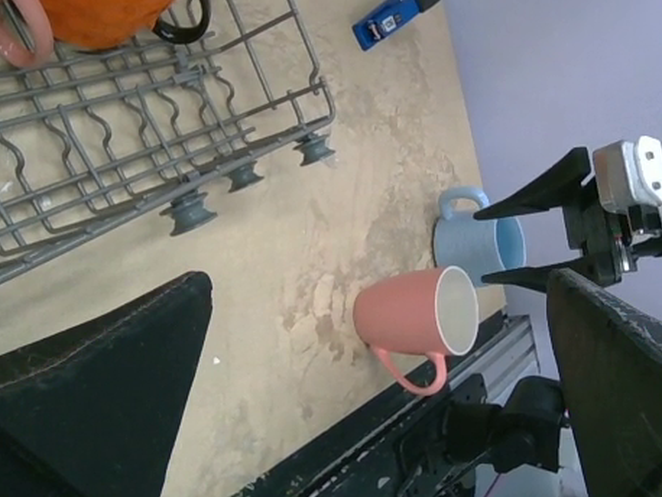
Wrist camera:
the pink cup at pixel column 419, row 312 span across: 12 cm
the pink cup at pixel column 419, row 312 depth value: 50 cm
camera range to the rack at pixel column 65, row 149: 35 cm
